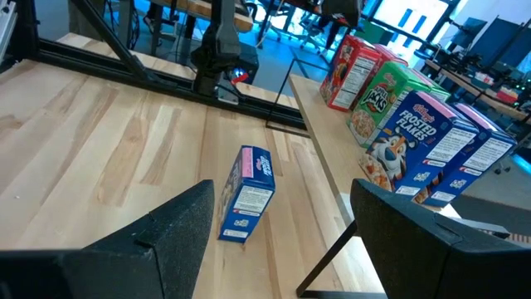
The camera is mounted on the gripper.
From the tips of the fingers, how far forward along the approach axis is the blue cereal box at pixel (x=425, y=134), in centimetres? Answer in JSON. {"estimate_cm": 18.5}
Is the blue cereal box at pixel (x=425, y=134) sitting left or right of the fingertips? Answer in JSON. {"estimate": "right"}
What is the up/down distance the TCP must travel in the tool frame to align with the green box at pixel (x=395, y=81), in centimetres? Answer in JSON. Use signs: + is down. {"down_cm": -0.8}
